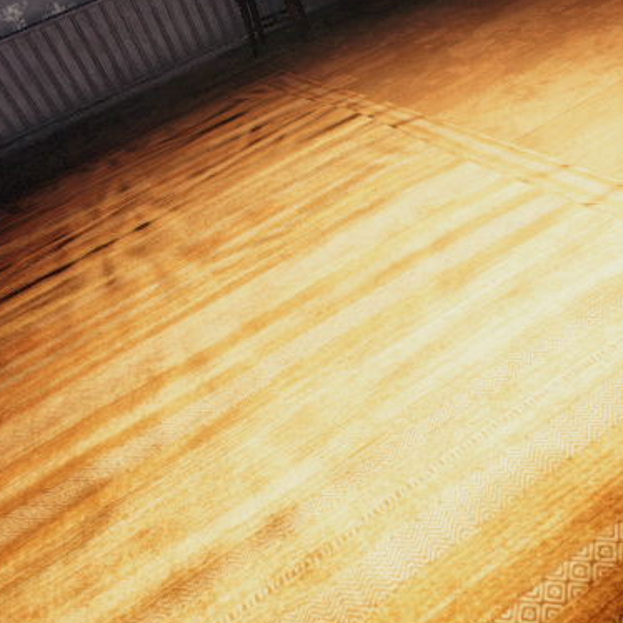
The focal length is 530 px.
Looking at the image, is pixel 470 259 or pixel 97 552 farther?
pixel 470 259

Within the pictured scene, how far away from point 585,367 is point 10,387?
1841 millimetres

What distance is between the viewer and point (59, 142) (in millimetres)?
4713

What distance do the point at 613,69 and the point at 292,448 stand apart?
2278mm

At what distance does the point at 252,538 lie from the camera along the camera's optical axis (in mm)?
1187

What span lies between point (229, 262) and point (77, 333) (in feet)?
2.07

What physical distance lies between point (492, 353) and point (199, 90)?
3950 mm

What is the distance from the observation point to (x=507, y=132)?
2.23 meters

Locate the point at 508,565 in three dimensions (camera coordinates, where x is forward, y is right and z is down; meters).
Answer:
(0.98, 0.35, 0.45)

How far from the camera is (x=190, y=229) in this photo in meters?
2.42

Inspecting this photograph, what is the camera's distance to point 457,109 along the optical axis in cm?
256

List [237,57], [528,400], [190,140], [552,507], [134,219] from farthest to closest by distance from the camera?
[237,57], [190,140], [134,219], [528,400], [552,507]

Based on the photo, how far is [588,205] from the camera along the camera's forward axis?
5.31 ft

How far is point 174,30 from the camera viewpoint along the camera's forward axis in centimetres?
554

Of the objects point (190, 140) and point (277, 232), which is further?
point (190, 140)

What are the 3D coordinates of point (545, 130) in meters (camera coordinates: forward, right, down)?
(2.13, 0.97, -0.75)

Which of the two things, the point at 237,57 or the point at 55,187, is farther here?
the point at 237,57

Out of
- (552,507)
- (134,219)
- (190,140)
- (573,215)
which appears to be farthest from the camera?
(190,140)

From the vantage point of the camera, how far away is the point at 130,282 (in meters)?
2.22

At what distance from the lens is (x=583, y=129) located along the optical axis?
6.72 feet

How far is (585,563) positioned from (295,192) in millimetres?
1787

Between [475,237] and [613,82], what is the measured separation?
1.25 m

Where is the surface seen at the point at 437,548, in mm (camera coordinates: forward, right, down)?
(1040, 239, 443)
